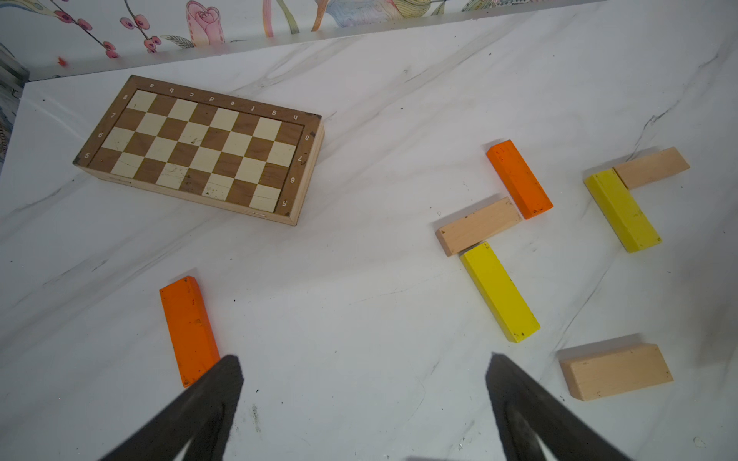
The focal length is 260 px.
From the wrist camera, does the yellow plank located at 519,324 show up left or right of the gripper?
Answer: From what I can see, right.
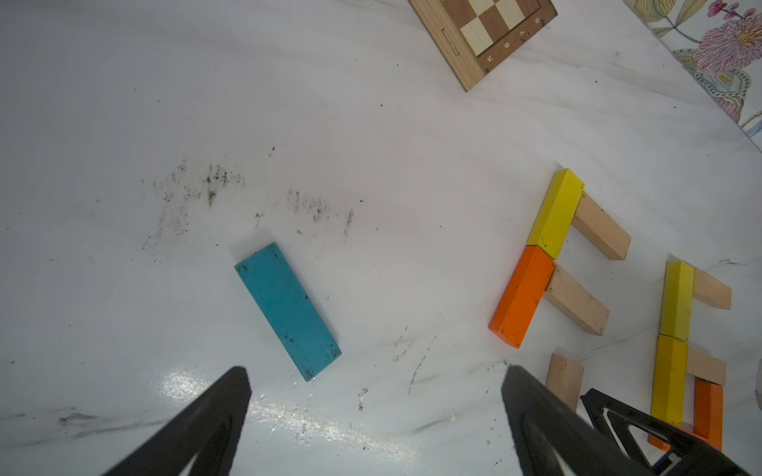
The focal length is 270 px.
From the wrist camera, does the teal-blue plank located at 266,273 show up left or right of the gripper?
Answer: From what I can see, left.
